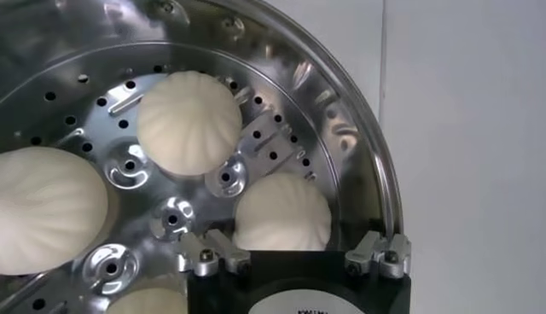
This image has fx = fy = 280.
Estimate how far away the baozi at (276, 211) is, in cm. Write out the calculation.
Actual span: about 7.2 cm
Edge pixels: (235, 211), (330, 211)
Span in the image = 330 - 235 = 95 px
Distance from the camera = focal length * actual span / span in the image = 280 * 7.2 / 95 = 21.2 cm
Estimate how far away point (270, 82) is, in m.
0.243
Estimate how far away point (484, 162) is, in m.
0.500
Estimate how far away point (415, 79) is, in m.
0.488
